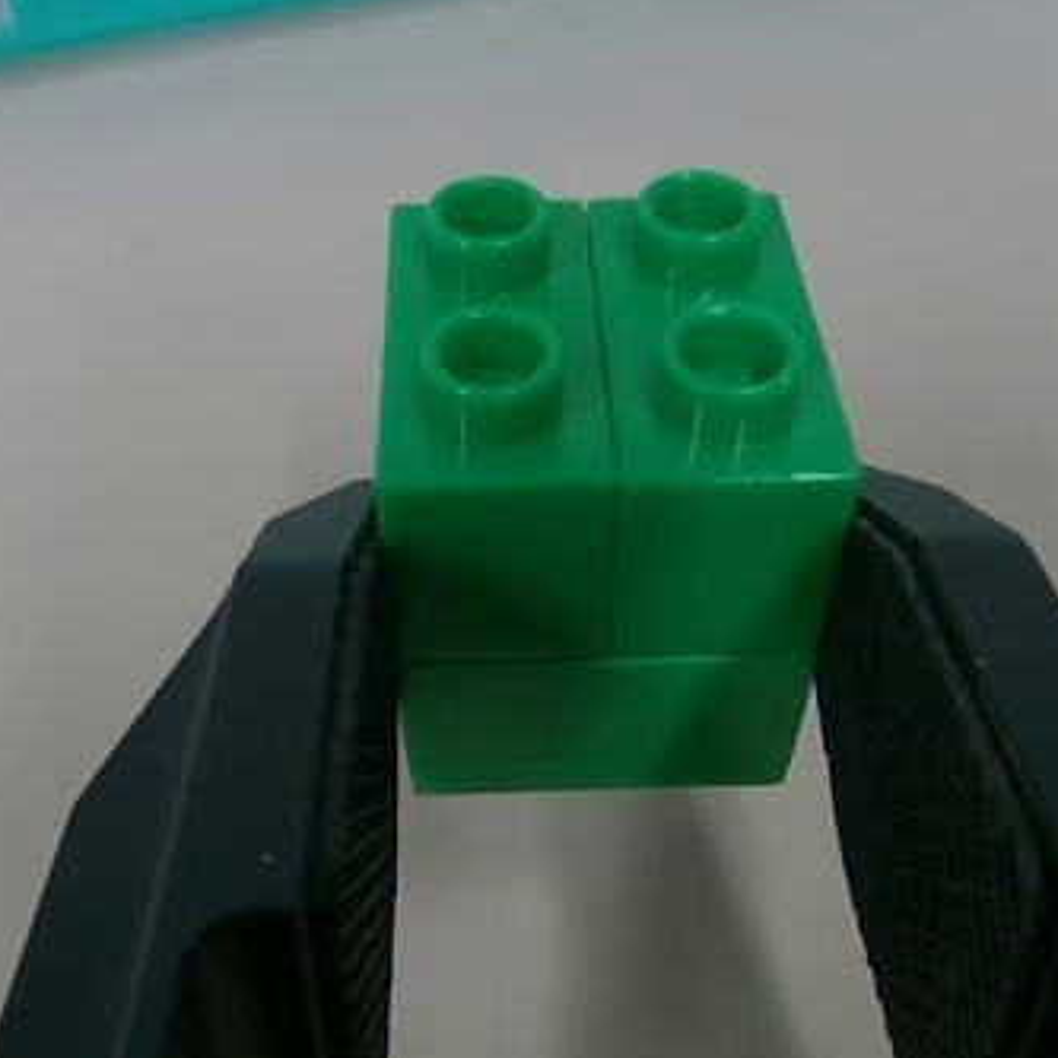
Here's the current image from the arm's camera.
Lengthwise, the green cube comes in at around 49 mm.
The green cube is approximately 31 mm in width.
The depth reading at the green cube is 82 mm.
